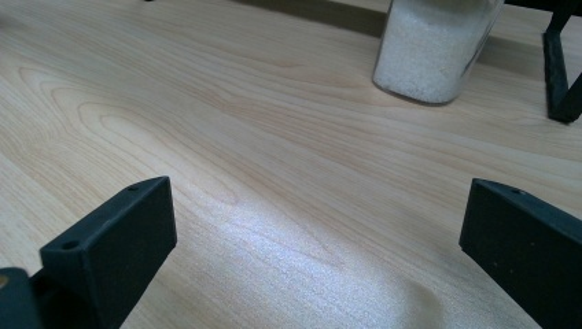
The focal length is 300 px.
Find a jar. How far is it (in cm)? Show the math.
Location: (437, 30)
Edges: (385, 32), (478, 54)
Apparent size = sqrt((478 - 385)^2 + (54 - 32)^2) = 96 px
True size: about 8.2 cm
Distance from the camera = focal length * true size / apparent size = 300 * 8.2 / 96 = 25.6 cm
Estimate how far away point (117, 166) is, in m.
0.202
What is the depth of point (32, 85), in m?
0.270
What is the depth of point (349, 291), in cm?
14.8
